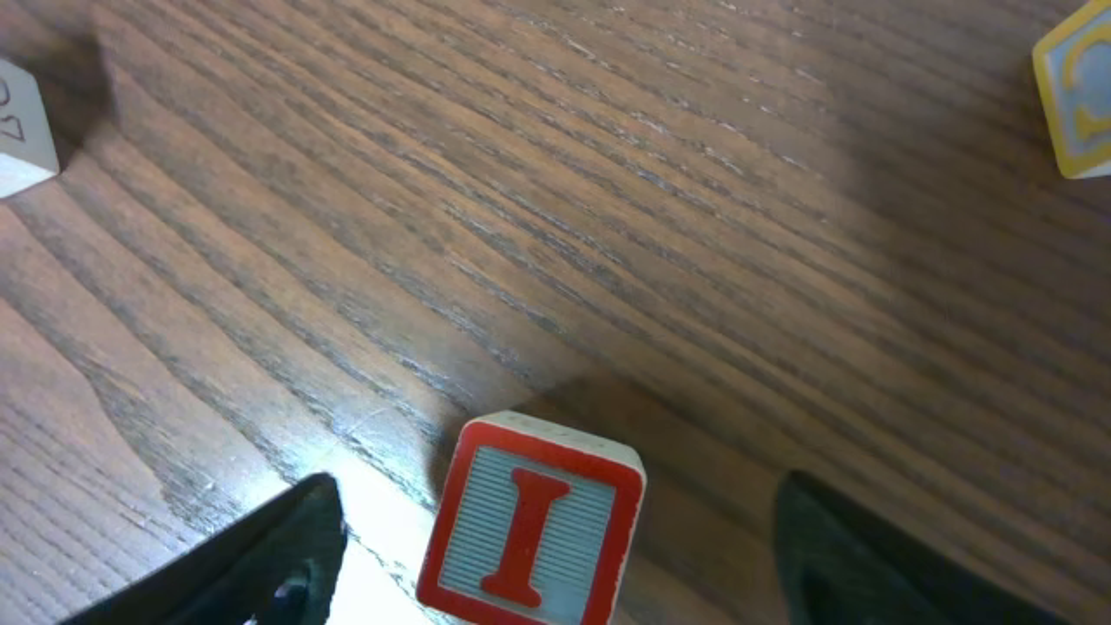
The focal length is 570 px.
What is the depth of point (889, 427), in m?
0.11
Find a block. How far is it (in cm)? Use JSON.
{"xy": [526, 556], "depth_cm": 8.5}
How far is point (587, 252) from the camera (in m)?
0.12
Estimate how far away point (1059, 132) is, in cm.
11.1
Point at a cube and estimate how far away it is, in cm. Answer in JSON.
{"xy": [28, 157], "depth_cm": 13.0}
